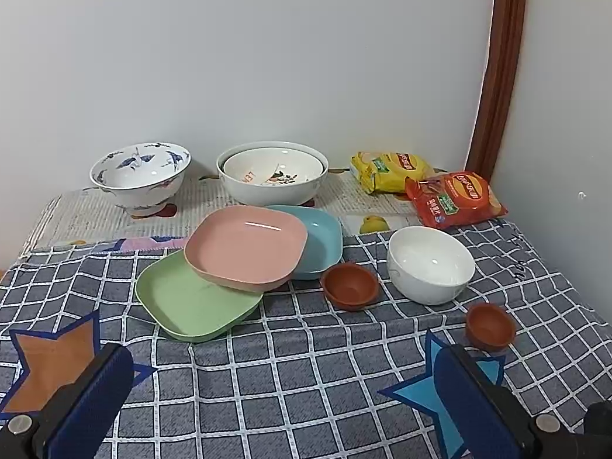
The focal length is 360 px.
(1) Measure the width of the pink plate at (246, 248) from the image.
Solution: Around 145 millimeters across.
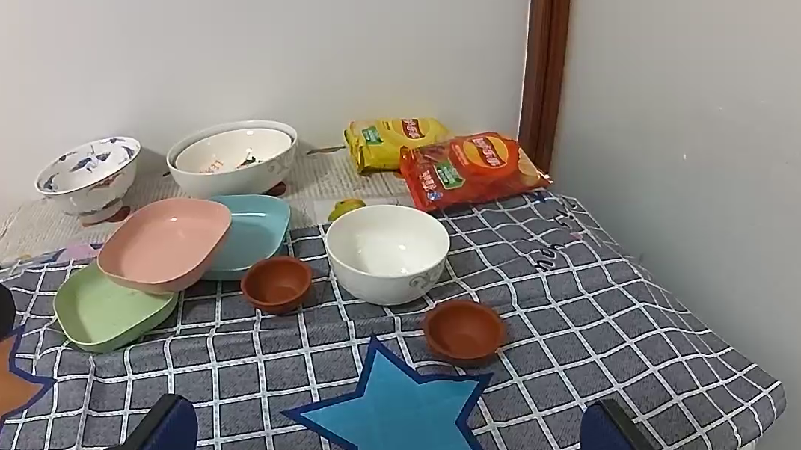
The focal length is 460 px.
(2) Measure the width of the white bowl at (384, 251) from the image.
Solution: Around 117 millimeters across.
